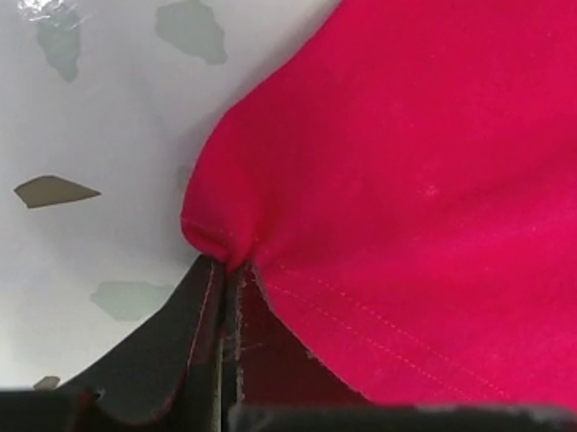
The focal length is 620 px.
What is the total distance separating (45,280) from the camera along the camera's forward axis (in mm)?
150

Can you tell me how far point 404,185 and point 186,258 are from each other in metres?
0.055

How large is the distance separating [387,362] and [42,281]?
9.4 cm

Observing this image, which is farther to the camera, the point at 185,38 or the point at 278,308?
the point at 278,308

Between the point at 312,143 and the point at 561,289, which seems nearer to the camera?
the point at 312,143

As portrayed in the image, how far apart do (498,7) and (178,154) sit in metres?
0.077

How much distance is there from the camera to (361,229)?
6.00 inches

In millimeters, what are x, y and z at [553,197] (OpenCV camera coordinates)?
(64, -5, 153)

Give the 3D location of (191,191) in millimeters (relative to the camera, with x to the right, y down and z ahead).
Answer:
(-23, -6, 144)

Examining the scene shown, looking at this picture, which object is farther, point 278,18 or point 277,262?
point 277,262

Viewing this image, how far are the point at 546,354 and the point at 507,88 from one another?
81 millimetres

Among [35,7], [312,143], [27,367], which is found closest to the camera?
[35,7]

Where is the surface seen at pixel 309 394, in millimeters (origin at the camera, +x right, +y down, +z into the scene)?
(2, 21, 75)

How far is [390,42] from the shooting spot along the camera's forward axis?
0.436 ft

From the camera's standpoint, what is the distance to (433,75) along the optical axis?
13.7 cm

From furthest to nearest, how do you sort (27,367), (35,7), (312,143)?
(27,367) → (312,143) → (35,7)

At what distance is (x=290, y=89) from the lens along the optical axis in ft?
0.445

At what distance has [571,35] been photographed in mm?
135

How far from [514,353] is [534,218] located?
0.144 feet

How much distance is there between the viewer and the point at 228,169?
143 millimetres

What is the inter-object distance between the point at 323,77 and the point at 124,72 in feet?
0.141

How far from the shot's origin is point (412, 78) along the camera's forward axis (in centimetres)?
13.7

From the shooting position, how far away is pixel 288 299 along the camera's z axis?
0.525 feet
